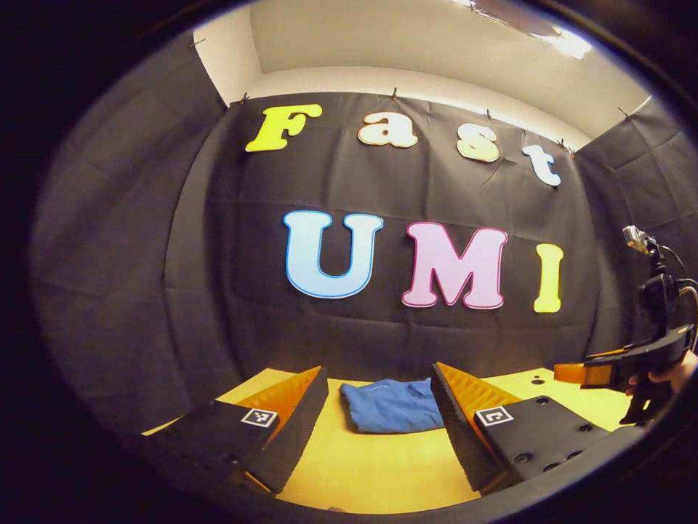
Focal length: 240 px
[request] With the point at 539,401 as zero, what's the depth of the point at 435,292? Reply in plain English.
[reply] Relative to the point at 539,401, the point at 435,292 is further back by 65 cm.
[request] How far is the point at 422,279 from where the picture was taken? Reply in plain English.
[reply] The point at 422,279 lies at roughly 71 cm from the camera.
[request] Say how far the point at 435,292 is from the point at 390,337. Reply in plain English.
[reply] The estimated distance from the point at 390,337 to the point at 435,292 is 22 cm.
